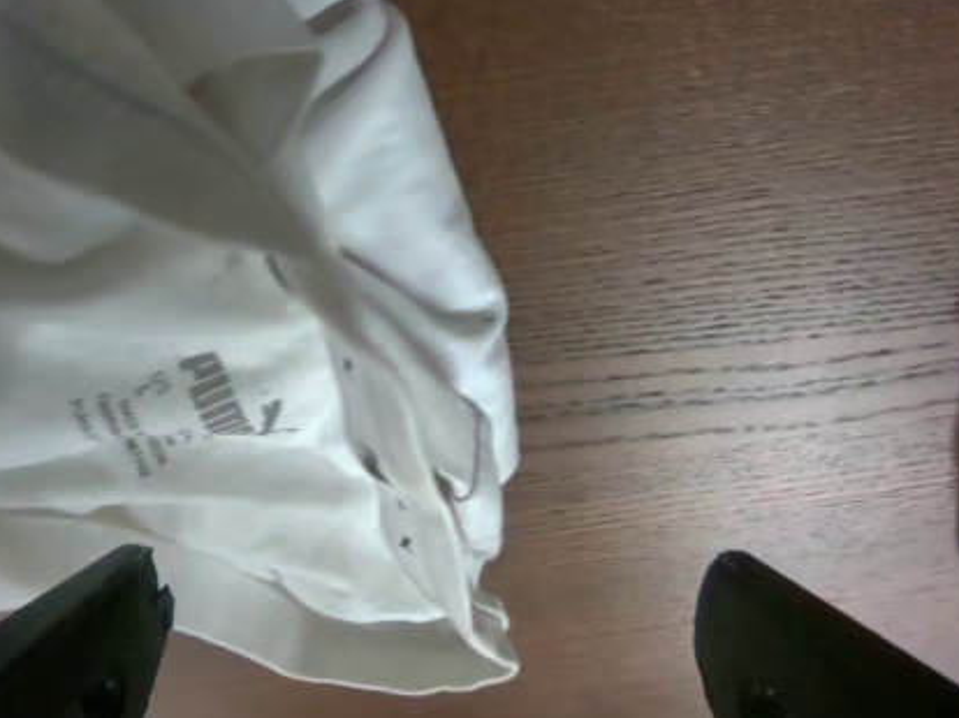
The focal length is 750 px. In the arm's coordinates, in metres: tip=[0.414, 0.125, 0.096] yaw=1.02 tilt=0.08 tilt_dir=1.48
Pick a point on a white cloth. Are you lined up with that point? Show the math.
White cloth: pixel (103, 311)
Where the gripper would land: (406, 336)
Gap right in the image ~ -0.065 m
Gap up in the image ~ 0.007 m
Image right, in the arm's axes = (cos(yaw), sin(yaw)) = (cos(1.02), sin(1.02)) = (0.523, 0.852)
Image up, in the arm's axes = (-sin(yaw), cos(yaw)) = (-0.852, 0.523)
Move = gap right * image right + gap up * image up = -0.065 * (0.523, 0.852) + 0.007 * (-0.852, 0.523) = (-0.040, -0.052) m
New position = tip + move = (0.414, 0.125) + (-0.040, -0.052) = (0.374, 0.073) m
Length of the move = sqrt((-0.040)**2 + (-0.052)**2) = 0.066 m
Lined up (within 0.02 m)? 0.066 >= 0.02, so no
